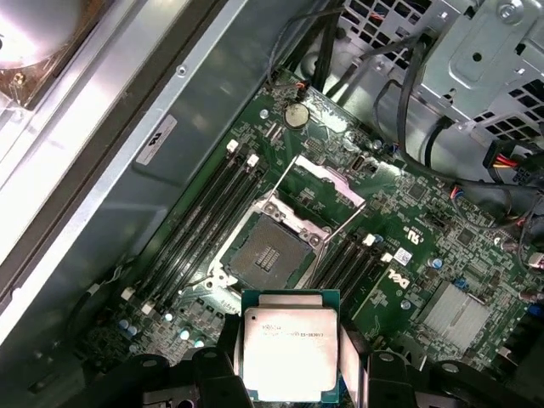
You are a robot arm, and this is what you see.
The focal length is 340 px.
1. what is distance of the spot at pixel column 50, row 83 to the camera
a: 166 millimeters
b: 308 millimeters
b
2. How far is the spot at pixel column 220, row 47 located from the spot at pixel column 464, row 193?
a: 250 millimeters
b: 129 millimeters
a
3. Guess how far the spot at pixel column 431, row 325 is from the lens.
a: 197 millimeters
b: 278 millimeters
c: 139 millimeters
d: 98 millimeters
b
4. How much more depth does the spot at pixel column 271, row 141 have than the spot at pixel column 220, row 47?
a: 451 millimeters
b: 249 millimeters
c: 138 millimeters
c
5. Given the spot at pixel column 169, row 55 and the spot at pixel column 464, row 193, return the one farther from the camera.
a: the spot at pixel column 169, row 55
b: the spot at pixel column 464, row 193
b
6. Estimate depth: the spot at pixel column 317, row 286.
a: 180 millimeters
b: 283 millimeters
b
